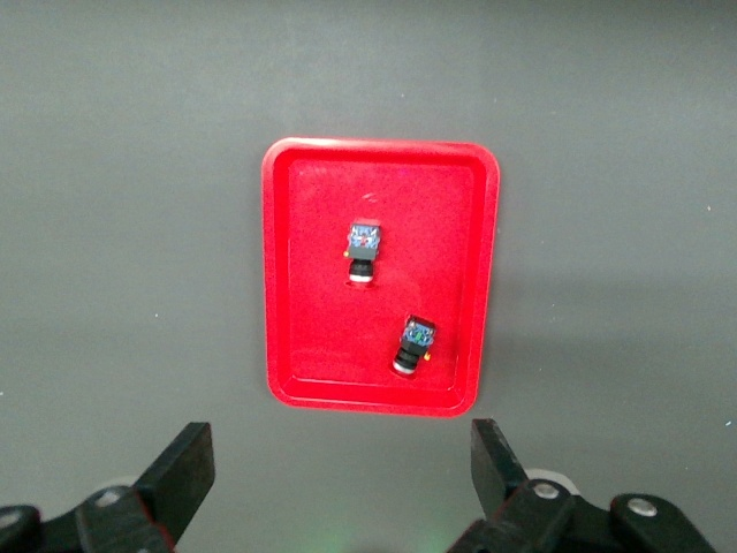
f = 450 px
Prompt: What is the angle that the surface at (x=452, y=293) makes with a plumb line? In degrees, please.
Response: 90 degrees.

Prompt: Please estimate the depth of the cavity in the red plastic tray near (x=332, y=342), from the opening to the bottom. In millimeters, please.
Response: 23mm.

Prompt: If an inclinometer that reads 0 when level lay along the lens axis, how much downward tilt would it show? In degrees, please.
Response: 76 degrees.

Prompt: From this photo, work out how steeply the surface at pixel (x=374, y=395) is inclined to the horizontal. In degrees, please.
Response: 60 degrees.

